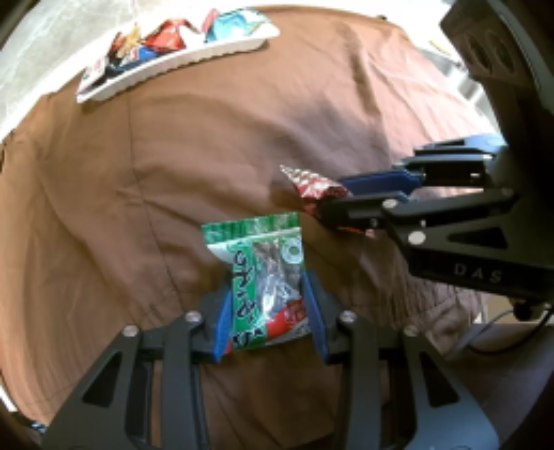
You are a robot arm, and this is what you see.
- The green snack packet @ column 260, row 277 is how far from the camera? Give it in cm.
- 10.7 centimetres
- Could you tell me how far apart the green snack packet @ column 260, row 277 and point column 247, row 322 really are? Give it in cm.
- 2.4 centimetres
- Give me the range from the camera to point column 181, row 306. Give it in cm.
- 11.5 centimetres
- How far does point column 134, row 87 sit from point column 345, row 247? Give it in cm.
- 29.7 centimetres
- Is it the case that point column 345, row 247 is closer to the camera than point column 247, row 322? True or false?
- false
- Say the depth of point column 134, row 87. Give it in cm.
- 19.3 centimetres
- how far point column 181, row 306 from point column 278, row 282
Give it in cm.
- 6.1 centimetres
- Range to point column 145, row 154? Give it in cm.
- 15.2 centimetres
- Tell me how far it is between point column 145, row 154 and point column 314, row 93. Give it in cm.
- 17.4 centimetres
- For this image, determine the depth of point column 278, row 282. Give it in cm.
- 10.8 centimetres
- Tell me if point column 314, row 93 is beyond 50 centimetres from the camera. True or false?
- false
